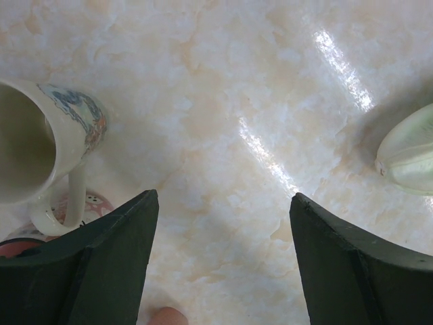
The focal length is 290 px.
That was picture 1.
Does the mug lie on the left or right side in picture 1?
left
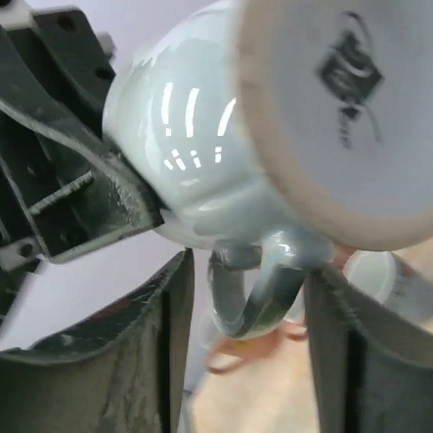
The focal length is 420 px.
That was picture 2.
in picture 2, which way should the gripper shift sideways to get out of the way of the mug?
left
